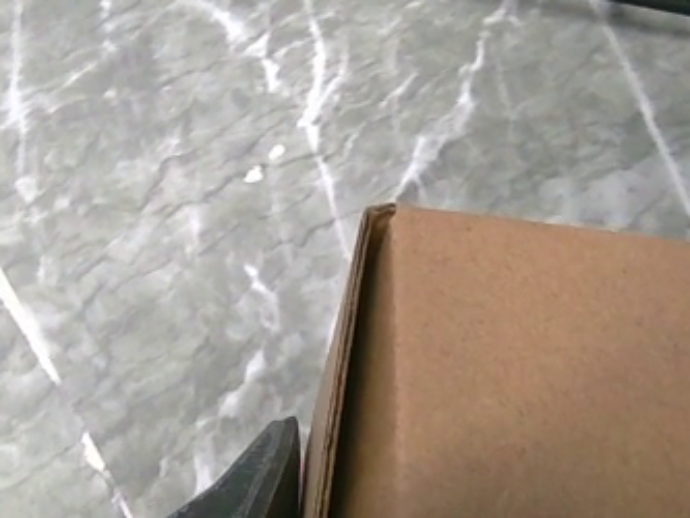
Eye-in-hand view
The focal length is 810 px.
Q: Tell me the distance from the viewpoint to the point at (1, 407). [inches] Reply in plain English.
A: The range from the camera to the point at (1, 407) is 7.0 in.
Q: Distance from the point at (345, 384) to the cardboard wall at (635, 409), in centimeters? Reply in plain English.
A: The cardboard wall at (635, 409) and the point at (345, 384) sit about 3.2 cm from each other.
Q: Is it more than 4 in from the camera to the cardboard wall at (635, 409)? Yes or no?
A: no
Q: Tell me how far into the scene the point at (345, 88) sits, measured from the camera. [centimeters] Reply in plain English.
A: The distance from the camera to the point at (345, 88) is 24.2 cm.
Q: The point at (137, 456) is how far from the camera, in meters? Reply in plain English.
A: Relative to the camera, the point at (137, 456) sits at a depth of 0.175 m.
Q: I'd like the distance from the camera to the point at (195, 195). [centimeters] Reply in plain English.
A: In this image, the depth of the point at (195, 195) is roughly 21.4 cm.
